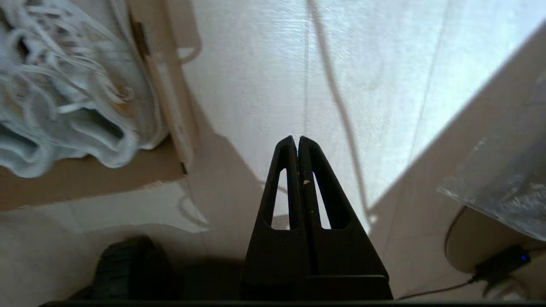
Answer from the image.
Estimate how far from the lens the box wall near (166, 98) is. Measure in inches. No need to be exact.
Depth: 11 inches.
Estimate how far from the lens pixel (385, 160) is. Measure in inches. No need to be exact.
Depth: 20 inches.
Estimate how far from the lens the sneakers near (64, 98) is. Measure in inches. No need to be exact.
Depth: 10 inches.
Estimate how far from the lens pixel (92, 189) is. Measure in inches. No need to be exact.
Depth: 12 inches.
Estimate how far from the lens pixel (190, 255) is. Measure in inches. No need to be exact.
Depth: 22 inches.
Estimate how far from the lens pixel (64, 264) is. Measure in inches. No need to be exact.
Depth: 21 inches.
